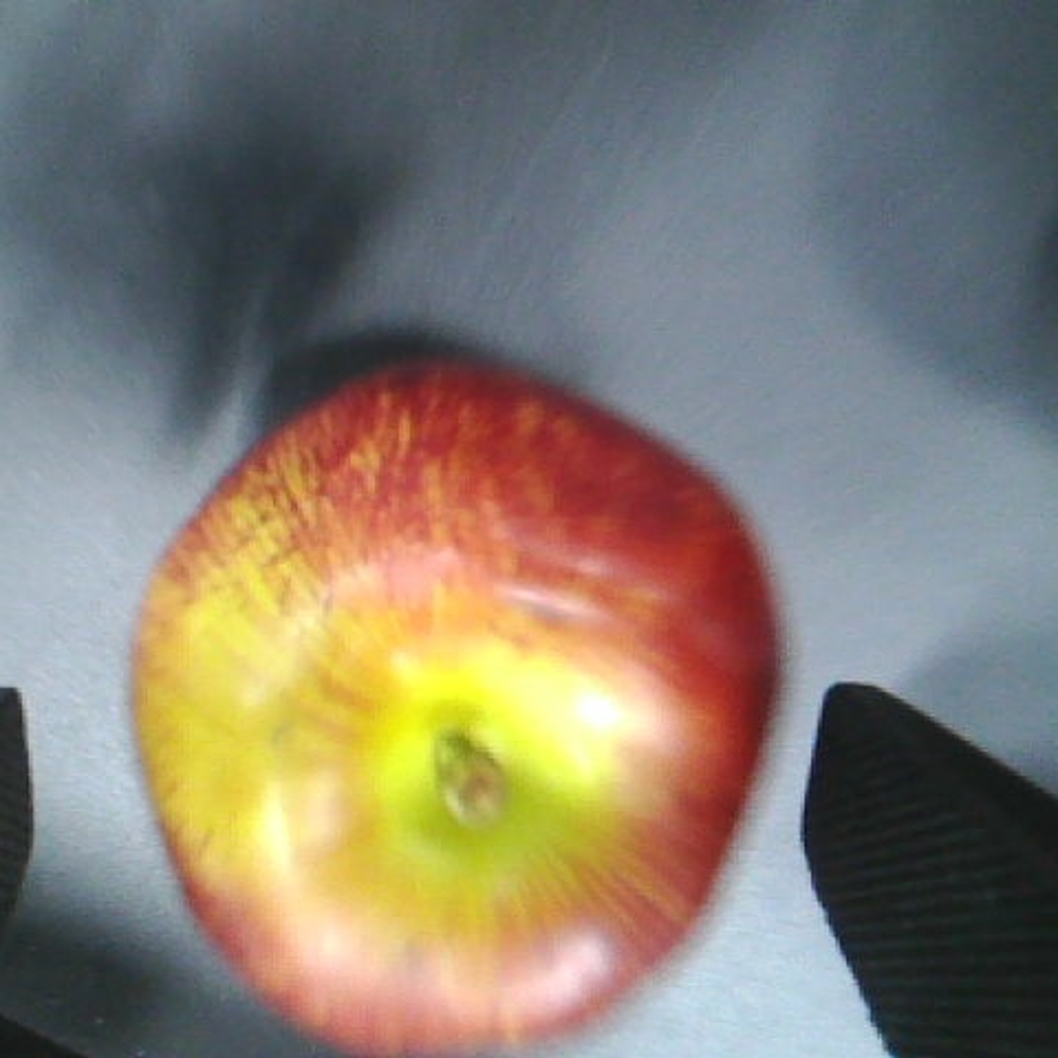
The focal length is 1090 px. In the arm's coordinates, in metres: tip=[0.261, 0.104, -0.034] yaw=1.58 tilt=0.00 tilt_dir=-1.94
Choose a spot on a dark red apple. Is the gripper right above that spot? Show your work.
Dark red apple: at (457, 814)
Spot straight below the gripper: (424, 764)
Gap right in the picture ≈ 0.003 m
Gap up in the picture ≈ 0.003 m
Picture right, in the arm's axes = (cos(yaw), sin(yaw)) = (cos(1.58), sin(1.58)) = (-0.009, 1.000)
Picture up, in the arm's axes = (-sin(yaw), cos(yaw)) = (-1.000, -0.009)
Move = gap right · picture right + gap up · picture up = 0.003 · (-0.009, 1.000) + 0.003 · (-1.000, -0.009) = (-0.003, 0.003) m
Goal = tip + move = (0.261, 0.104) + (-0.003, 0.003) = (0.258, 0.107) m
Distance to move = √((-0.003)² + 0.003²) = 0.004 m
Lined up (within 0.02 m)? 0.004 < 0.02, so yes
